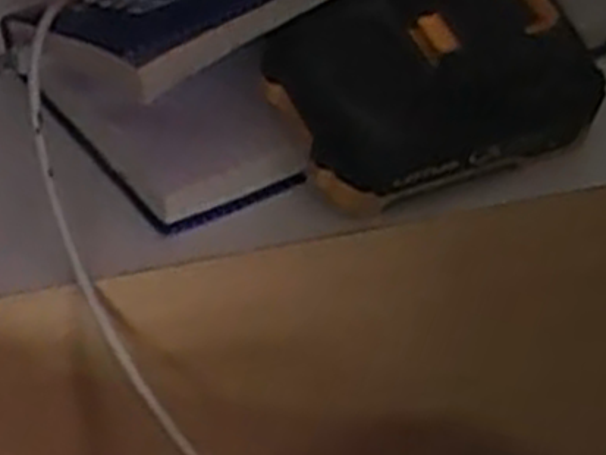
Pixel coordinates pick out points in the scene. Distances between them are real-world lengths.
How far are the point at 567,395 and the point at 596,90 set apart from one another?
5.24 inches

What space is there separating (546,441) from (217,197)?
0.620 feet

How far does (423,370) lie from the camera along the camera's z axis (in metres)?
0.459

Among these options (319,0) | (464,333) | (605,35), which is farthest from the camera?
(605,35)

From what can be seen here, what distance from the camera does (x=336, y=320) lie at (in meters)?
0.428

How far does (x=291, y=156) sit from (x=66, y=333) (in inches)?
3.89

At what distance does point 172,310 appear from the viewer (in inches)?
16.07

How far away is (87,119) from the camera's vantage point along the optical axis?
17.44 inches

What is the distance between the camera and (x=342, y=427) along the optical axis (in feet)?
1.516

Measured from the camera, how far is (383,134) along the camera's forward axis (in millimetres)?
395

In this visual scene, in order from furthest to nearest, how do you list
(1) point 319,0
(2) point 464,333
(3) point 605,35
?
(3) point 605,35 > (2) point 464,333 > (1) point 319,0

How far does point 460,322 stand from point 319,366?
0.185 feet

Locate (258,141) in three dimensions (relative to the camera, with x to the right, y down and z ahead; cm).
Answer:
(-1.6, -3.1, 42.2)

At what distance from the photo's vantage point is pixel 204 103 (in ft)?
1.404

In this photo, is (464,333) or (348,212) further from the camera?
(464,333)

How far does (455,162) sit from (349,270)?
54mm

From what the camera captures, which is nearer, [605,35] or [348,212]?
[348,212]

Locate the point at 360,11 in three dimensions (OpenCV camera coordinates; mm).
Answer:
(20, -76, 409)

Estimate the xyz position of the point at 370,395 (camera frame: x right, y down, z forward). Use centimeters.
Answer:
(2.6, 6.6, 45.7)

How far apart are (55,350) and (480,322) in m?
0.159

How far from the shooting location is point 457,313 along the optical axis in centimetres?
44.2

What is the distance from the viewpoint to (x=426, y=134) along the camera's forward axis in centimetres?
38.6

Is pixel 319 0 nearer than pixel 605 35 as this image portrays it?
Yes
